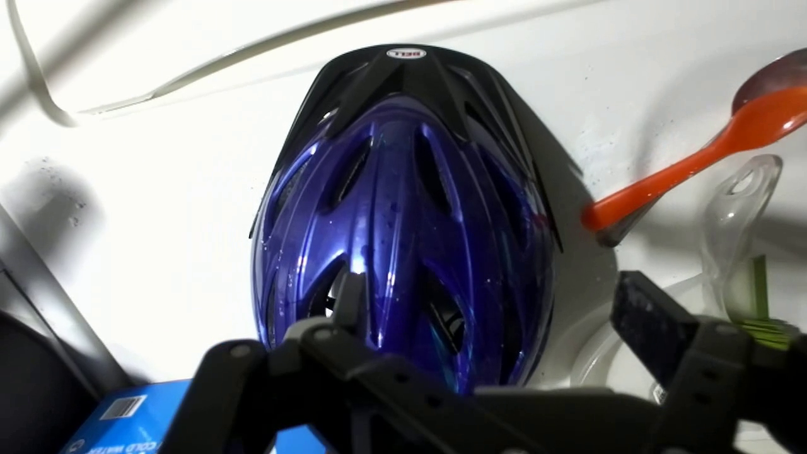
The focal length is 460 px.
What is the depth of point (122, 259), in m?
0.43
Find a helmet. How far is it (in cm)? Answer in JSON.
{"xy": [401, 202], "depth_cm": 24.2}
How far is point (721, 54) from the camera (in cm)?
29.6
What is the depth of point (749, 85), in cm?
30.1
